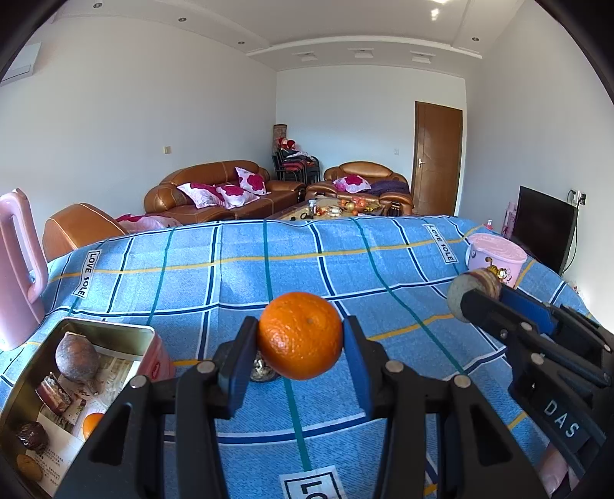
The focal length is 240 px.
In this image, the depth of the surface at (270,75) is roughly 3.4m.
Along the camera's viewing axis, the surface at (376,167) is 3.4m out.
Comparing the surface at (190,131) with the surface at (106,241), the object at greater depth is the surface at (190,131).
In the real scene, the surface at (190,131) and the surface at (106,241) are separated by 2.8m, point to point.
